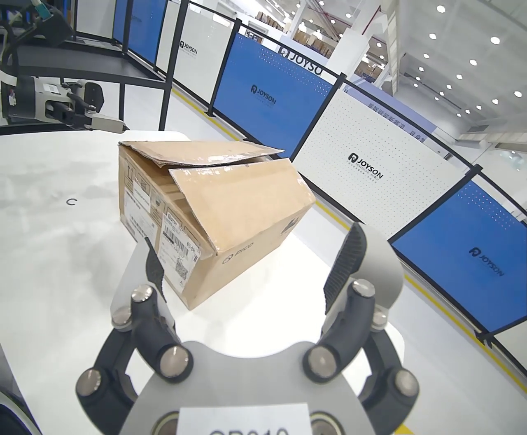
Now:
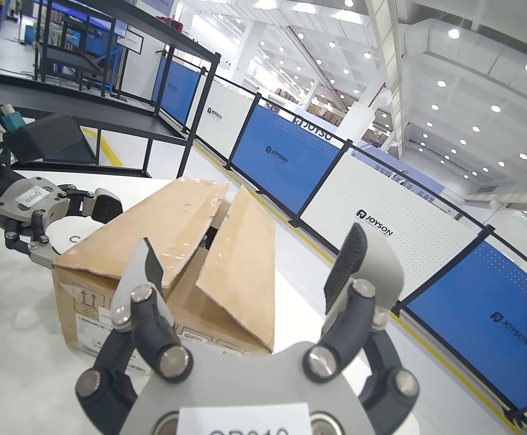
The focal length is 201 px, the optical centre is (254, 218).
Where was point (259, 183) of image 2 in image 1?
[246, 129]
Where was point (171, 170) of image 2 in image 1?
[148, 119]
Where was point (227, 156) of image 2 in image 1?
[208, 100]
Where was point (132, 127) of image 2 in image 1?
[101, 72]
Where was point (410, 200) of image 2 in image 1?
[402, 141]
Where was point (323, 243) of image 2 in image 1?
[314, 189]
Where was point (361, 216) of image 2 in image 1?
[353, 159]
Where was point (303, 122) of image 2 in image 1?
[290, 53]
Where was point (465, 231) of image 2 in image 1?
[454, 171]
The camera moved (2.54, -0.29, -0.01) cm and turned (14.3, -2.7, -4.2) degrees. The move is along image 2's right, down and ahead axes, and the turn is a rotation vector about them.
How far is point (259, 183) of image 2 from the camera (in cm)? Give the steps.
Same point in image 1: (246, 129)
Lens distortion: small
With the camera's turn undone = (246, 129) rotated by (-14.3, 2.7, 4.2) degrees = (260, 184)
Disparity in x = 260 − 259 = 1 px, too small to triangulate
Estimated depth ≈ 297.6 cm
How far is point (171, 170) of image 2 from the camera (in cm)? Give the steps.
Same point in image 1: (148, 119)
Lens distortion: small
With the camera's turn undone = (148, 119) rotated by (-14.3, 2.7, 4.2) degrees = (173, 171)
Disparity in x = 173 − 171 = 2 px, too small to triangulate
Estimated depth ≈ 223.1 cm
